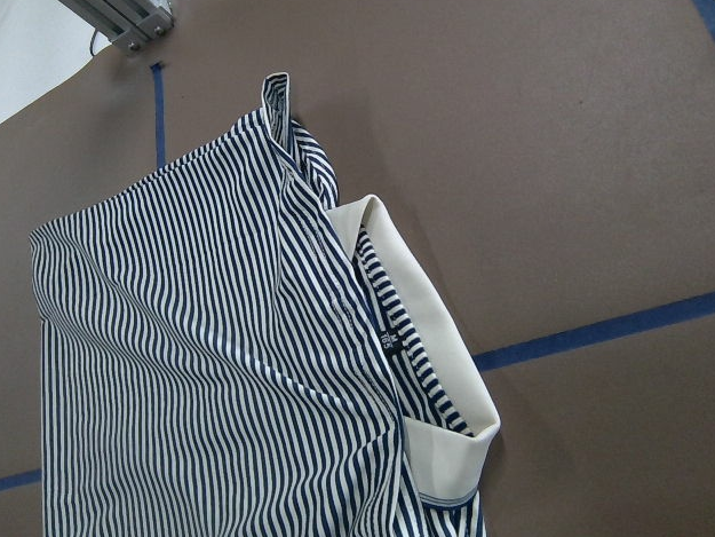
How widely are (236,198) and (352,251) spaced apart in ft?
0.382

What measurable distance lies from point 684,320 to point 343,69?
0.282 m

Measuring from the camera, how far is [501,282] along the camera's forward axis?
0.300 meters

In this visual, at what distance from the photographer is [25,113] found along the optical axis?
0.589 m

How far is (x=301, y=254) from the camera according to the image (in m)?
0.347

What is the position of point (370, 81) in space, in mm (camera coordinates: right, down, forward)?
(9, -136, 384)

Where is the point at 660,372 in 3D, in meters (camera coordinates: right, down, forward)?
(0.145, 0.050, 0.253)

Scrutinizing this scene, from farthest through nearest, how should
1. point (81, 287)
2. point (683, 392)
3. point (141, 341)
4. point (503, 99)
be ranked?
point (81, 287) > point (141, 341) > point (503, 99) > point (683, 392)

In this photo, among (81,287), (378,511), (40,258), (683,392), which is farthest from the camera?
(40,258)

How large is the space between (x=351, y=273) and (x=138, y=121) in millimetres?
295

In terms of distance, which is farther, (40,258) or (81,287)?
(40,258)

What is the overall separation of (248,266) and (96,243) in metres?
0.159

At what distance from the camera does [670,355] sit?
9.98 inches

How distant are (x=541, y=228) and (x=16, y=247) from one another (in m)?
0.501

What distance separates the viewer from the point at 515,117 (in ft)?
1.061

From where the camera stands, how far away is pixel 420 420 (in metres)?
0.291

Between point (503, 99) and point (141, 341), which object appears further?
point (141, 341)

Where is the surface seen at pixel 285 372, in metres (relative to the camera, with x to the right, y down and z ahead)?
(-0.046, 0.067, 0.341)

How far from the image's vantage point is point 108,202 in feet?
1.501

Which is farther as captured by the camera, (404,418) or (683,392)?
(404,418)

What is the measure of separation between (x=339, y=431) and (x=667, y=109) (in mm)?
255

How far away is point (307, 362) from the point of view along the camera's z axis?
32.9cm

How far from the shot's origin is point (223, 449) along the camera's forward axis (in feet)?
1.145
